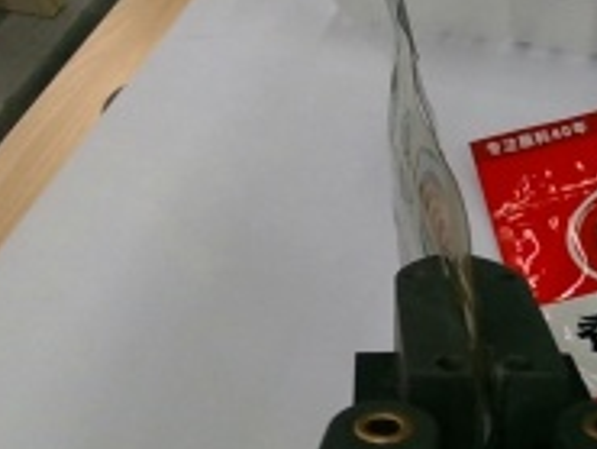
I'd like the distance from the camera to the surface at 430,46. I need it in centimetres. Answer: 45.9 centimetres
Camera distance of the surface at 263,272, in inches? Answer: 15.4 inches
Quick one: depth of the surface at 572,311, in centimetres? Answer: 32.3 centimetres
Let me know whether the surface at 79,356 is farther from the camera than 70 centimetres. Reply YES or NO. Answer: NO
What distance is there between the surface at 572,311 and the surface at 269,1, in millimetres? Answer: 328 millimetres
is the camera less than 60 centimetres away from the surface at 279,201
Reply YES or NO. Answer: YES
